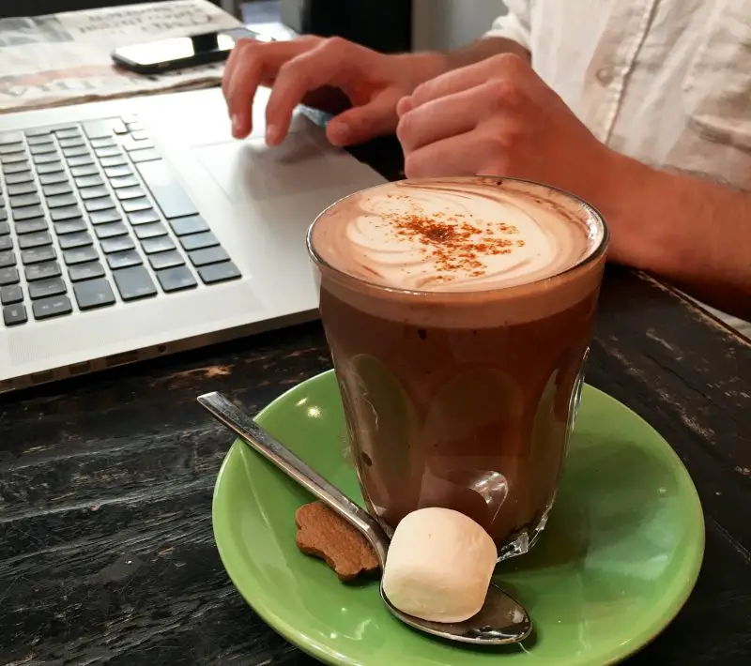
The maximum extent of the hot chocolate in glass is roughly 4 inches.
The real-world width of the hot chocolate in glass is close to 3 inches.
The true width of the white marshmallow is 1 inch.
